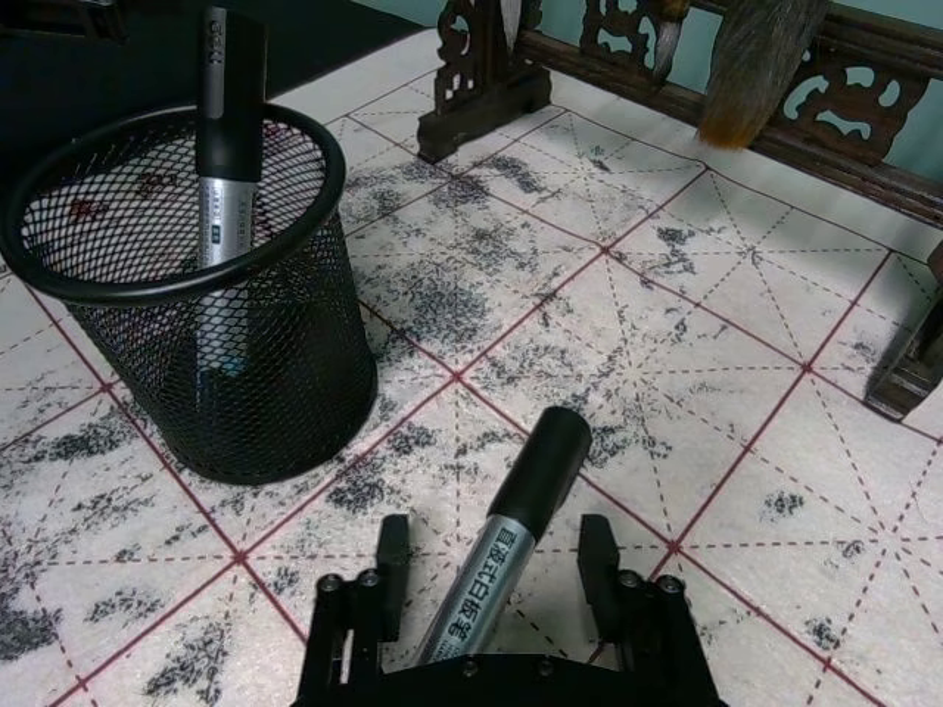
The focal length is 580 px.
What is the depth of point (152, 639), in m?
0.171
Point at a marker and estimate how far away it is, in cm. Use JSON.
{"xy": [507, 520], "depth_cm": 17.9}
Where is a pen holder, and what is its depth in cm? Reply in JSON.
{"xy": [280, 386], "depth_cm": 17.3}
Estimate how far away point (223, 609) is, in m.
0.177
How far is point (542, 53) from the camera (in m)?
0.293
